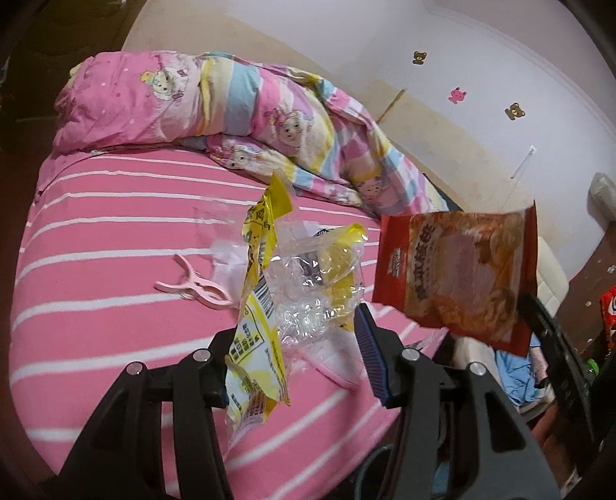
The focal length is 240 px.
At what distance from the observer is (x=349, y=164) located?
764 millimetres

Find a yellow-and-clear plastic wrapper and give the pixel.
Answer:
(266,300)

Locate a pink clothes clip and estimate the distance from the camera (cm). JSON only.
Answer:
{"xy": [193, 289], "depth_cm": 26.1}

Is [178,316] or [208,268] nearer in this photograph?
[178,316]

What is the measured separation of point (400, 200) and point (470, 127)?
1.39 m

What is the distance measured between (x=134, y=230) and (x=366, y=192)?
0.77 metres

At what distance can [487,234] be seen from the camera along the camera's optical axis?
0.17 meters

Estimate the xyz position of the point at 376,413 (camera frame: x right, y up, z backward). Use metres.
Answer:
(0.114, -0.262, -0.305)

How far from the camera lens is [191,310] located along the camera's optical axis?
0.25m

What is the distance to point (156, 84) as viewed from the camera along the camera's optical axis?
0.34 metres

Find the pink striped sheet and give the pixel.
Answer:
(96, 269)

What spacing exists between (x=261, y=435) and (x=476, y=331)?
23.7 cm

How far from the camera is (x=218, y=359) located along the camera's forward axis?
0.08 metres

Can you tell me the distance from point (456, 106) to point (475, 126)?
0.24 m

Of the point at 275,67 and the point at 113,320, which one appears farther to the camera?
the point at 275,67

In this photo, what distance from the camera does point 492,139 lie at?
1.28 m

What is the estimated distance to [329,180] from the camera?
71.8 cm

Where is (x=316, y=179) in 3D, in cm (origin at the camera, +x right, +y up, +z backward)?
(3.2, 21.0, -67.7)

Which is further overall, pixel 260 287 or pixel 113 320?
pixel 113 320

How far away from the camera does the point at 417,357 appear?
0.07 meters
